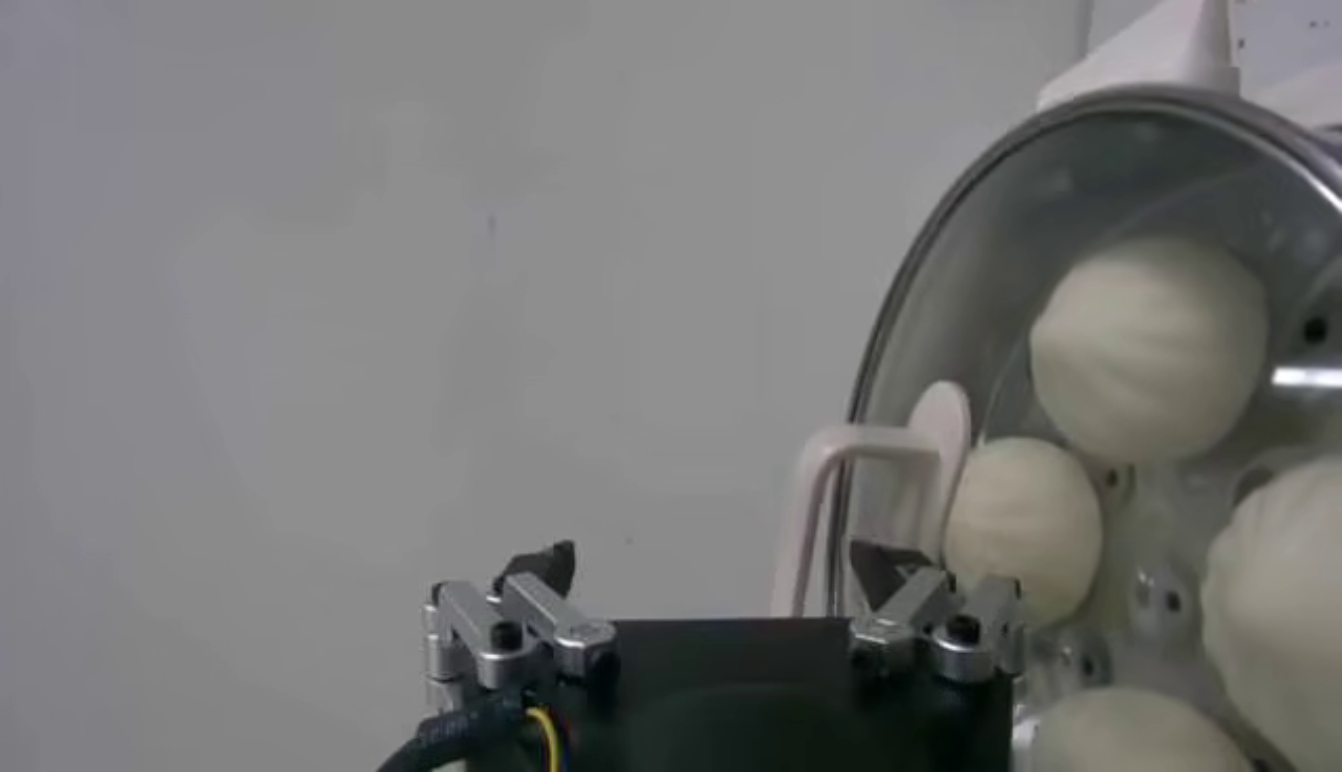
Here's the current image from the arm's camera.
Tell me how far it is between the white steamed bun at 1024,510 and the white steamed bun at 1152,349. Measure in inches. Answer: 3.4 inches or so.
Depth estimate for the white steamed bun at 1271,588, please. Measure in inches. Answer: It's 6.0 inches away.
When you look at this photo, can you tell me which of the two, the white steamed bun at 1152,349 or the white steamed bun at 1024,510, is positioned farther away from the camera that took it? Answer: the white steamed bun at 1024,510
